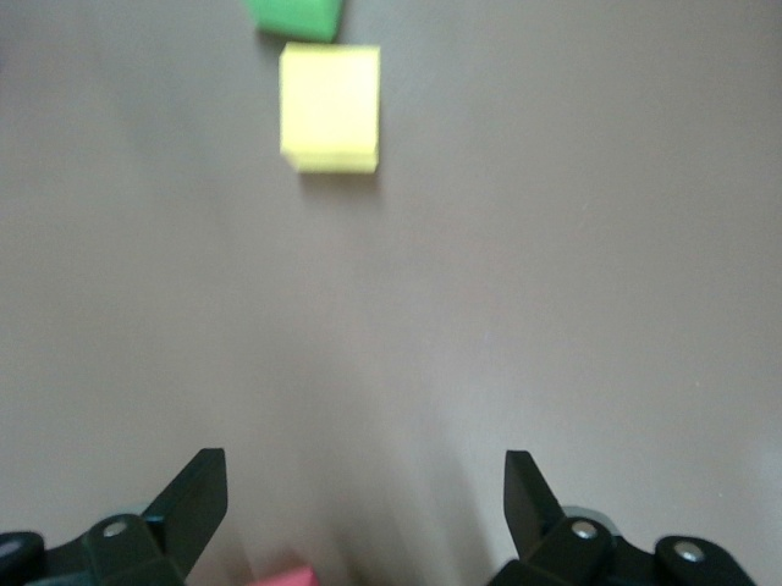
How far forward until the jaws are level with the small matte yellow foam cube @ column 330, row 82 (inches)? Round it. The small matte yellow foam cube @ column 330, row 82 is 6 inches ahead.
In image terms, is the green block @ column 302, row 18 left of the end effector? Yes.
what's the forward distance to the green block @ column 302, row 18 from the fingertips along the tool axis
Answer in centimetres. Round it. Approx. 20 centimetres.
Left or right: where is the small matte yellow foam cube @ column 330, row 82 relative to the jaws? I'm going with left.
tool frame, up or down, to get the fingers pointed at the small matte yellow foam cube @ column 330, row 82 For pointing at the small matte yellow foam cube @ column 330, row 82, the required vertical shift in the gripper's frame is up.
